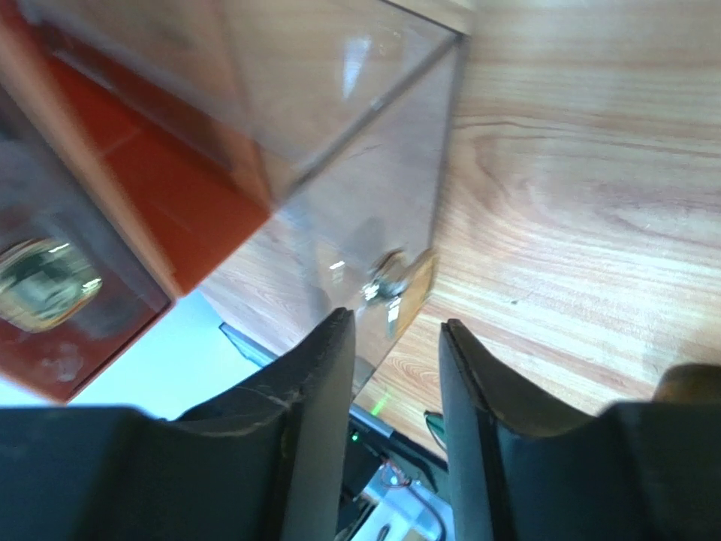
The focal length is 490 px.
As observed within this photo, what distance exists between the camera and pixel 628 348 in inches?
6.76

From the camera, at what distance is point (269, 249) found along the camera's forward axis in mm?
359

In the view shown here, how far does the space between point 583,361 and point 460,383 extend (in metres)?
0.13

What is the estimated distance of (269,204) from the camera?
0.964 ft

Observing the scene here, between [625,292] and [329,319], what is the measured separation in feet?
0.32

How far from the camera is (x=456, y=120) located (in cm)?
15.0

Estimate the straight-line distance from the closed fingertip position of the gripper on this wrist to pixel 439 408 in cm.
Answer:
23.7

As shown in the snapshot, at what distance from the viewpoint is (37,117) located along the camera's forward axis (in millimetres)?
160

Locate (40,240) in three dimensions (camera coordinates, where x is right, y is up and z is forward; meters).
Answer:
(-0.118, 0.011, 0.187)

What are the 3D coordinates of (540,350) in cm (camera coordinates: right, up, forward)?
(8.2, -3.6, 21.3)

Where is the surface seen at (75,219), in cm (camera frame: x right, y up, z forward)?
(-10.9, 2.0, 19.3)

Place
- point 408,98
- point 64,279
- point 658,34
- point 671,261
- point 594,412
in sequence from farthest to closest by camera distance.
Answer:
1. point 594,412
2. point 64,279
3. point 408,98
4. point 671,261
5. point 658,34

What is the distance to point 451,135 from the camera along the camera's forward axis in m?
0.16

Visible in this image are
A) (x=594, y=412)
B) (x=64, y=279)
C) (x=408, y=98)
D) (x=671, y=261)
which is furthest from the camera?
(x=594, y=412)

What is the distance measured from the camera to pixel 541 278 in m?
0.18

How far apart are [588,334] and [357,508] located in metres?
0.47

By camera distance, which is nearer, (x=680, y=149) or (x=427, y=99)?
(x=680, y=149)

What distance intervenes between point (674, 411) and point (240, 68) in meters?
0.21

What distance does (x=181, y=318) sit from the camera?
29.04 inches

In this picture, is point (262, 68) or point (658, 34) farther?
point (262, 68)

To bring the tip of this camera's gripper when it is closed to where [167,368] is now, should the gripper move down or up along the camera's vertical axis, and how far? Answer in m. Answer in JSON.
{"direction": "down", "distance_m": 0.130}

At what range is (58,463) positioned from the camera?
34 millimetres

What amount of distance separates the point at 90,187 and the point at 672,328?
21.3 cm

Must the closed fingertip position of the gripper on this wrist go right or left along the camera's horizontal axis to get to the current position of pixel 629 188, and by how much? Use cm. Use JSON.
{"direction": "right", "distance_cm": 6.2}

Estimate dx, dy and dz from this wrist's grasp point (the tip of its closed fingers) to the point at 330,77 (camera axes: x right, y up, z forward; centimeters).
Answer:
(-2.1, 8.6, 2.6)

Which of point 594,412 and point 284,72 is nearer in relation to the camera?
point 284,72

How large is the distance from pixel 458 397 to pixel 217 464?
0.06 m
